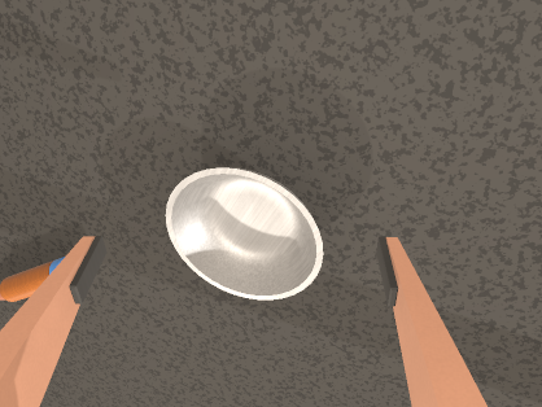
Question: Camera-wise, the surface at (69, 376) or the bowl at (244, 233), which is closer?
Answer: bowl at (244, 233)

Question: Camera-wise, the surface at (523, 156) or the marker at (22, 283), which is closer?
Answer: surface at (523, 156)

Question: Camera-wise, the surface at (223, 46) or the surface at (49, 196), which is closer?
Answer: surface at (223, 46)

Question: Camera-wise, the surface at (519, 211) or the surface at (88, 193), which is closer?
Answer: surface at (519, 211)

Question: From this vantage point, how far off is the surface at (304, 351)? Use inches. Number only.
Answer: 11.5

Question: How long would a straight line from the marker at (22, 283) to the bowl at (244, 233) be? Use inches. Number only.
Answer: 6.4

